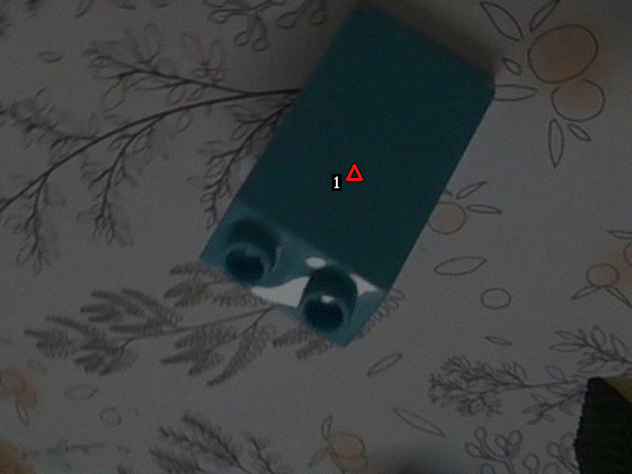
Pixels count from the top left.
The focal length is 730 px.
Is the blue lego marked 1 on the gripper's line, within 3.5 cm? yes
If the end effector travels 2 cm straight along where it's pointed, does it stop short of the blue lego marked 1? yes
